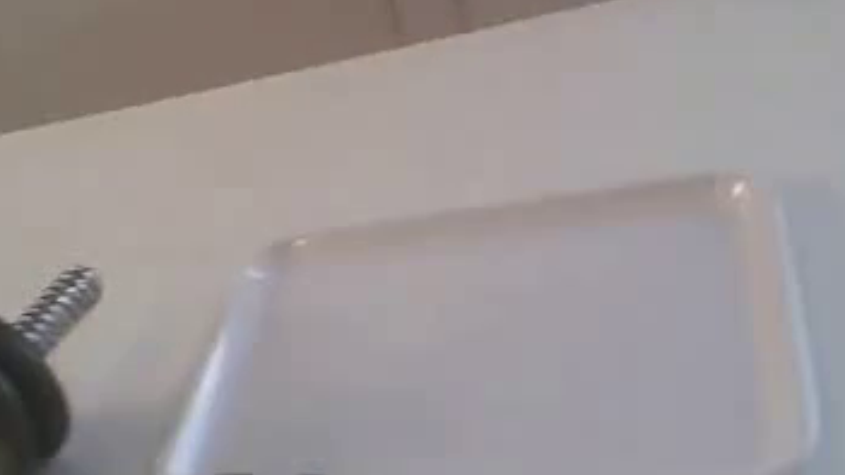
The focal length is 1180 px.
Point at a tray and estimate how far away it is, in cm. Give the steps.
Location: (516, 365)
Opposite edges: (192, 390), (805, 328)
Span in the image = sqrt((805 - 192)^2 + (390 - 328)^2) = 616 px
Actual span ≈ 26.3 cm
Distance = focal length * actual span / span in the image = 1180 * 26.3 / 616 = 50.4 cm
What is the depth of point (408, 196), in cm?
65.4
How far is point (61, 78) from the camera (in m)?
1.387
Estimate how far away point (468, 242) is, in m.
0.597
